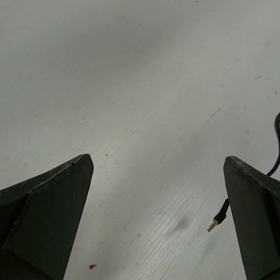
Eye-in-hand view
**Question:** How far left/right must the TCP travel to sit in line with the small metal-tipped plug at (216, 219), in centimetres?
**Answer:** Right 5.8 cm

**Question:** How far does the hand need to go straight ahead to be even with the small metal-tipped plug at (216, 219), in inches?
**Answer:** 0.4 in

